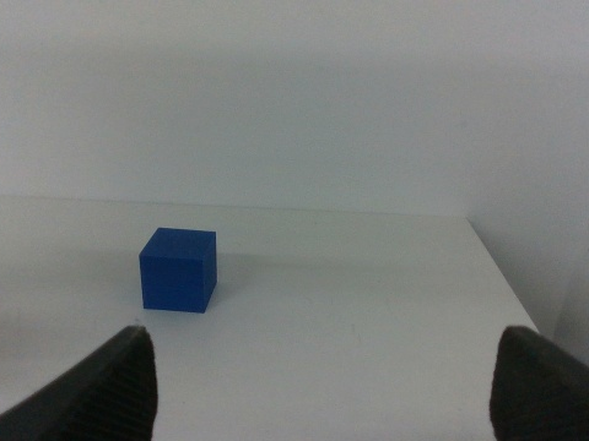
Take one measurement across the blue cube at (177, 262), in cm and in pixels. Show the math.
Real span ≈ 6.9 cm
Edge pixels: (175, 310), (180, 229)
Span in the image = √((180 - 175)² + (310 - 229)²) = 81 px
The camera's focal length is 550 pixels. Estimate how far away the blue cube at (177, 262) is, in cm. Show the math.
Distance = focal length × real span / span in the image = 550 × 6.9 / 81 = 46.9 cm
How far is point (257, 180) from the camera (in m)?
0.638
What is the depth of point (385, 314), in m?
0.466
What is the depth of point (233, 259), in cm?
54.0
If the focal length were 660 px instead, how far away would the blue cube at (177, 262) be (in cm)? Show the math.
Distance = focal length × real span / span in the image = 660 × 6.9 / 81 = 56.2 cm
